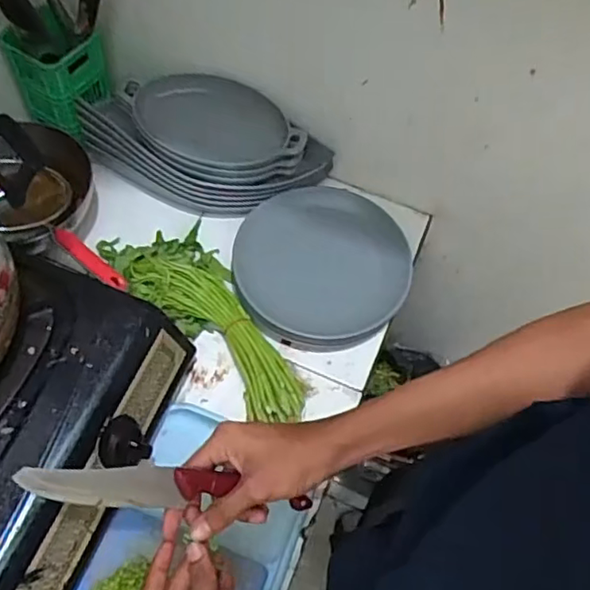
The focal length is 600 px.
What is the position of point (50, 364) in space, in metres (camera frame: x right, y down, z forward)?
(-0.244, 0.069, 0.602)

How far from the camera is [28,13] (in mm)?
616

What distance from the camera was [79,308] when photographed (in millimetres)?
629

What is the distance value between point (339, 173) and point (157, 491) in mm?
568

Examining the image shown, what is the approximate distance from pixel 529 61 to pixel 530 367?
0.36m

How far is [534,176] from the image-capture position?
2.532 feet

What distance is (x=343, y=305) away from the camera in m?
0.76

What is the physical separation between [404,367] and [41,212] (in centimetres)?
67.1

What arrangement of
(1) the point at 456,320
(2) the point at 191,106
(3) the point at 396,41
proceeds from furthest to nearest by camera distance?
1. (1) the point at 456,320
2. (2) the point at 191,106
3. (3) the point at 396,41

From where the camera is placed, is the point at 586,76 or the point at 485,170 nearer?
the point at 586,76

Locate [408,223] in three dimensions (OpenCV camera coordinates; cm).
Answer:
(16.4, -10.5, 87.9)

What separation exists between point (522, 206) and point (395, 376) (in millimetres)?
416

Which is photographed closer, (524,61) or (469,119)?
(524,61)

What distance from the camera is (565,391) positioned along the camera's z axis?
430 mm

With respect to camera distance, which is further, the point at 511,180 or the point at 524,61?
the point at 511,180

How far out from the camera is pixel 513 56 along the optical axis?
63.4 centimetres

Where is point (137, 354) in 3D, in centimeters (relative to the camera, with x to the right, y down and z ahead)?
(-16.5, 6.2, 63.2)

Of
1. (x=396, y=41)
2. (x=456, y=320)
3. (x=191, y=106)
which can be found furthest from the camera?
(x=456, y=320)

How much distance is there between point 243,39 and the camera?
85.3 cm

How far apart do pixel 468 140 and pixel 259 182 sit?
0.27m

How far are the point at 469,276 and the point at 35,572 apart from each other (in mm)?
728

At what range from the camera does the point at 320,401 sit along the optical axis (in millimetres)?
727

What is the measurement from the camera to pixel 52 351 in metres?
0.61
